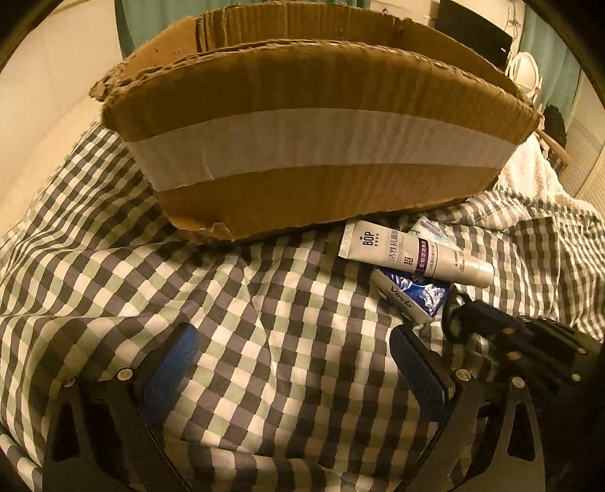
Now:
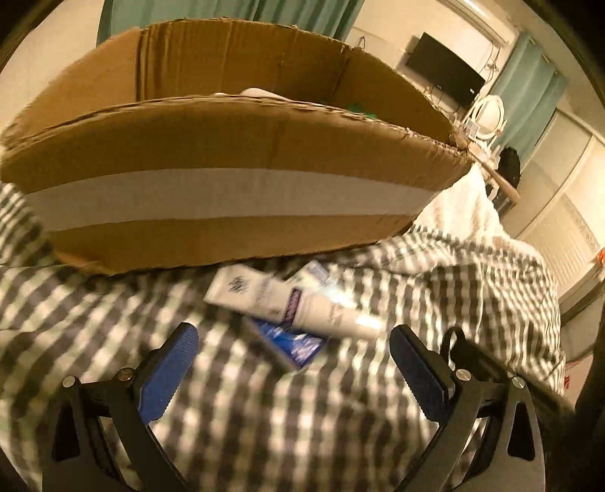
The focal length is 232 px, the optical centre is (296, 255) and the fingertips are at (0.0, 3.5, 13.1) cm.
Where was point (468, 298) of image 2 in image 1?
[548, 251]
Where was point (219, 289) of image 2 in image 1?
[352, 244]
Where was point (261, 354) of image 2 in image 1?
[391, 310]
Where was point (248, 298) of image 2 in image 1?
[382, 250]
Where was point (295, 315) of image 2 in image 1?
[427, 263]
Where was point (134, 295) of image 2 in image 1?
[249, 265]
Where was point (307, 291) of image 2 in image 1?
[431, 241]
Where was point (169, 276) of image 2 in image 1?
[289, 240]
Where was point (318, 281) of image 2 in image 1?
[433, 234]
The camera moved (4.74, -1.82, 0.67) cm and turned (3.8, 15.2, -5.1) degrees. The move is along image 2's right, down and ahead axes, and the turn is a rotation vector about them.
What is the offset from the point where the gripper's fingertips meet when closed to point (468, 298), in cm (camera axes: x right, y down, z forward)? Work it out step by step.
Same point in image 1: (548, 251)
Lens distortion: too large to triangulate
Depth by eye ~ 20.7 cm
Right of the camera ~ 19.6 cm
Down from the camera ~ 4.9 cm
Offset = (right, down, depth) - fingertips = (19.6, 4.9, 20.7) - (0.0, 3.5, 13.1) = (19.6, 1.4, 7.6) cm
Between the fingers? no
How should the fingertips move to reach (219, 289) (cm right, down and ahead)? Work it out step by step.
Same point in image 1: (352, 244)
Lens distortion: small
With the camera's turn undone = (352, 244) rotated by (-3.8, -15.2, 5.1) degrees = (289, 262)
Parallax in x = 289 - 219 = 70 px
Pixels from centre = 289 - 296 = -7 px
Depth = (focal length * move right - pixels from centre * move ahead) / parallax = (232 * 4.74 - (-7) * 0.67) / 70 = (1099.68 - (-4.69)) / 70 = 1104.37 / 70 = 15.8 cm
Right of the camera ~ -5.4 cm
Down from the camera ~ 2.4 cm
Offset = (right, down, depth) - fingertips = (-5.4, 2.4, 15.8) - (0.0, 3.5, 13.1) = (-5.4, -1.1, 2.7) cm
Between the fingers? no
